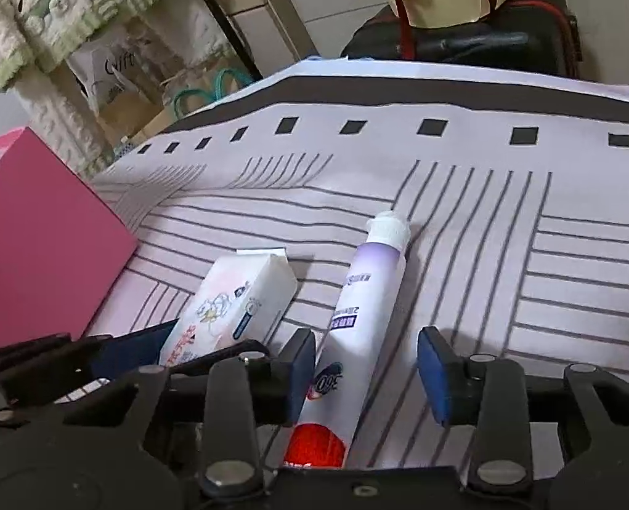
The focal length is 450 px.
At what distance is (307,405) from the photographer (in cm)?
14.5

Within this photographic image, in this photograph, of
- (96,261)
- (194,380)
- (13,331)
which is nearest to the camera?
(194,380)

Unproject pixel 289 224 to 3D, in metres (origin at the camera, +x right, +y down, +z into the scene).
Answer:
(-0.014, -0.016, 0.245)

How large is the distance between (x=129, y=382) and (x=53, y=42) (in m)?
1.06

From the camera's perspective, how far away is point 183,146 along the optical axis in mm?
402

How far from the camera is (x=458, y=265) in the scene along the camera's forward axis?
18.1 cm

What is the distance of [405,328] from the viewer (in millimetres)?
173

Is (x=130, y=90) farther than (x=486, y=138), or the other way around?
(x=130, y=90)

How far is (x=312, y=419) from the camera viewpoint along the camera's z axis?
0.14 m

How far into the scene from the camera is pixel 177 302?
24.8 cm

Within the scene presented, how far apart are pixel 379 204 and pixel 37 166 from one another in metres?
0.20

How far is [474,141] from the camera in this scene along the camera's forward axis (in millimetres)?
233

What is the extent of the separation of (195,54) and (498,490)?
1.31 m

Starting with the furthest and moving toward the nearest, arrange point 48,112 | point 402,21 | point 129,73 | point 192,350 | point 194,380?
point 129,73 → point 48,112 → point 402,21 → point 192,350 → point 194,380

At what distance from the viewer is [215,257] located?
26.1 cm

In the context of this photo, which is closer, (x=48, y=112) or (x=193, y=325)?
(x=193, y=325)

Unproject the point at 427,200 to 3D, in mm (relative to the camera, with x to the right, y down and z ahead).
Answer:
(54, -26, 215)

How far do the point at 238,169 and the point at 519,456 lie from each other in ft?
0.94

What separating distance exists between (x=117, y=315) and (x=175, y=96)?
3.195 ft

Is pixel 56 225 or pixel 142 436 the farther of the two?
pixel 56 225

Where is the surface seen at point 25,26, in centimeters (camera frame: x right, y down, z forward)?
(-66.6, -49.6, 78.5)

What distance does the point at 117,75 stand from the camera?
4.676ft

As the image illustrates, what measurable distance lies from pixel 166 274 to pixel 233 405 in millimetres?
204
